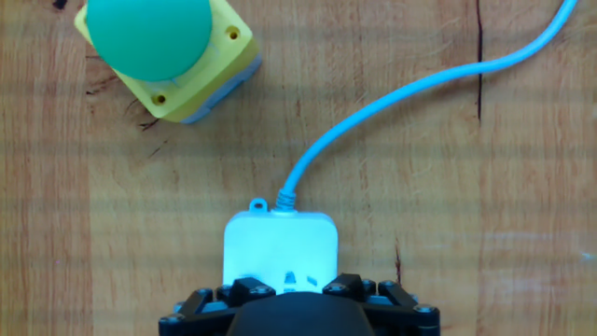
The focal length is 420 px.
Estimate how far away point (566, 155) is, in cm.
30.1
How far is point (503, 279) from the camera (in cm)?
30.6
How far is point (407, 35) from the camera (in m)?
0.293
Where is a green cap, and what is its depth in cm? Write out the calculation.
Position in the image: (150, 34)
Edge pixels: (91, 40), (208, 40)
Span in the image = 208 - 91 = 117 px
Physical span ~ 5.6 cm
Distance from the camera = focal length * physical span / span in the image = 420 * 5.6 / 117 = 20.1 cm
